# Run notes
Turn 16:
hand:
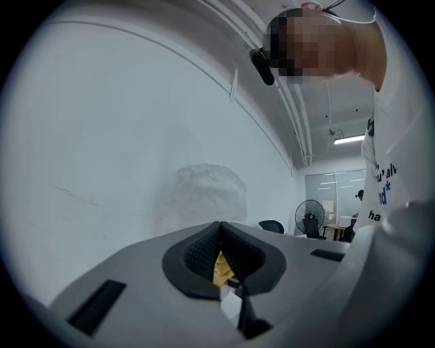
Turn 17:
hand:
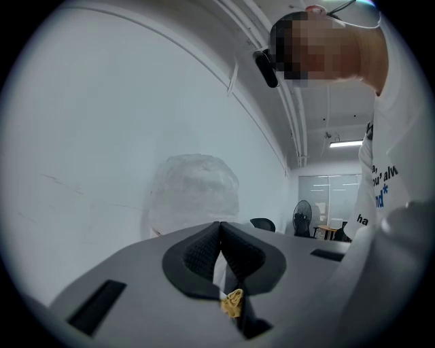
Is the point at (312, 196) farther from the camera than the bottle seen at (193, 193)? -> yep
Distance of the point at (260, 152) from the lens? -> 41.4 in
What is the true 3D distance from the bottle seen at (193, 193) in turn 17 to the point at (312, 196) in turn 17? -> 167.7 in
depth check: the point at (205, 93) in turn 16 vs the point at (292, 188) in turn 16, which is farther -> the point at (292, 188) in turn 16
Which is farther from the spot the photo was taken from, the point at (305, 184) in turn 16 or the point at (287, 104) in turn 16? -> the point at (305, 184) in turn 16
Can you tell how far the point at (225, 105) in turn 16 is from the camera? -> 26.4 in
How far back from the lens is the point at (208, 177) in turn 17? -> 7.7 in
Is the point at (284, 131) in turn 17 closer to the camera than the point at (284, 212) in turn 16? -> nope
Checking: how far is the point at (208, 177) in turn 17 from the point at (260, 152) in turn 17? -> 39.5 in
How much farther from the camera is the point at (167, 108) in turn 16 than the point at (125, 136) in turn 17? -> 4.7 in
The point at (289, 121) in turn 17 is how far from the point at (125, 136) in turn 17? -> 81.5 in
